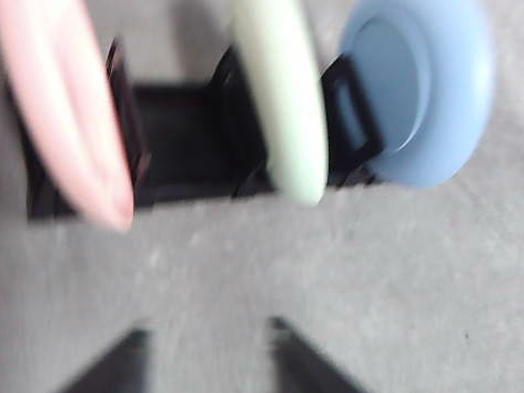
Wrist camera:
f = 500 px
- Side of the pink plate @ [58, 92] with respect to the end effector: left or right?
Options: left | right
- left
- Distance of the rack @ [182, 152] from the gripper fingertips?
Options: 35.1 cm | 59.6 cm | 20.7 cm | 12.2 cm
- 35.1 cm
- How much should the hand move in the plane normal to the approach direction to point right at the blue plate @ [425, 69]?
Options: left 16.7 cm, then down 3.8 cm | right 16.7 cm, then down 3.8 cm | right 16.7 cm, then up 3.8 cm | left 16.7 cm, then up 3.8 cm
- right 16.7 cm, then up 3.8 cm
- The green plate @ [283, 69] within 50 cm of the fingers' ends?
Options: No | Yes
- Yes
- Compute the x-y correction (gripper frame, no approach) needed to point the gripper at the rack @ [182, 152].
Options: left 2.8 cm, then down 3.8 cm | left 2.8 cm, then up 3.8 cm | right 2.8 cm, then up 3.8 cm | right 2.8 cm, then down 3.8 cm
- left 2.8 cm, then down 3.8 cm
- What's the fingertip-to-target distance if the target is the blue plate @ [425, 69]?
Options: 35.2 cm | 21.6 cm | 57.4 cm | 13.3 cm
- 35.2 cm
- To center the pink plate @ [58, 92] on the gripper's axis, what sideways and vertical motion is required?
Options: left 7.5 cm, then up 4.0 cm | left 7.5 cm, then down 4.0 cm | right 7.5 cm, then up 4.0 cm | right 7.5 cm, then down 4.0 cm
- left 7.5 cm, then up 4.0 cm
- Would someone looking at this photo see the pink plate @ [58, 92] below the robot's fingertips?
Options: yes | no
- no
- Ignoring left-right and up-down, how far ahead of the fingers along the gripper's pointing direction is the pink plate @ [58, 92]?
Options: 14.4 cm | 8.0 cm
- 14.4 cm
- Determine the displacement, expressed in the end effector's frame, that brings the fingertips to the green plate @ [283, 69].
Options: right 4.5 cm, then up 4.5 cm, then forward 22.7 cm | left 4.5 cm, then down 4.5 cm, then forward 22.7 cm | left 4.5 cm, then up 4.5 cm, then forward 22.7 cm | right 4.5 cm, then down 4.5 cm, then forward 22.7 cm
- right 4.5 cm, then up 4.5 cm, then forward 22.7 cm
